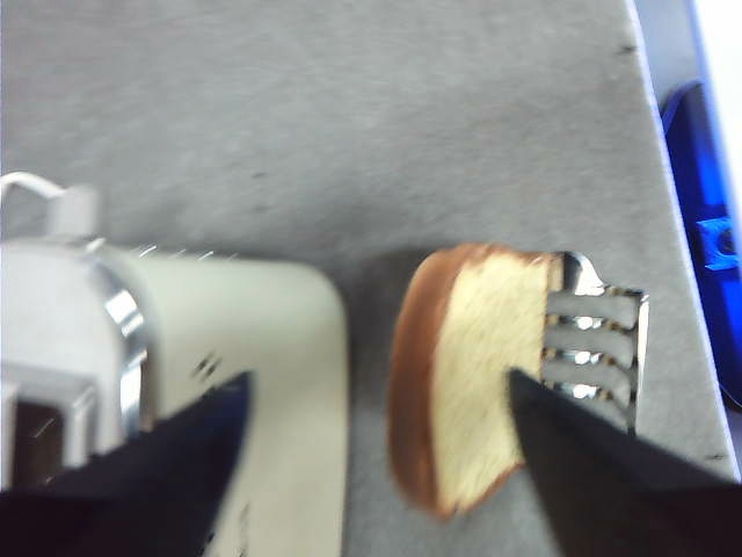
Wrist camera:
**With image x growing to the right, if the target is the bread @ (474, 384) and the gripper is at the toaster @ (256, 349), is the error (target x minus gripper x) positive or negative?**
Positive.

**Measuring how far the bread @ (474, 384) is from the toaster @ (256, 349), with the tape's end hooked on the toaster @ (256, 349), which way does the tape run across the photo: right or left?**
Right.

**Is the left half of the image free of the part of the rack @ (596, 337)?**
Yes.

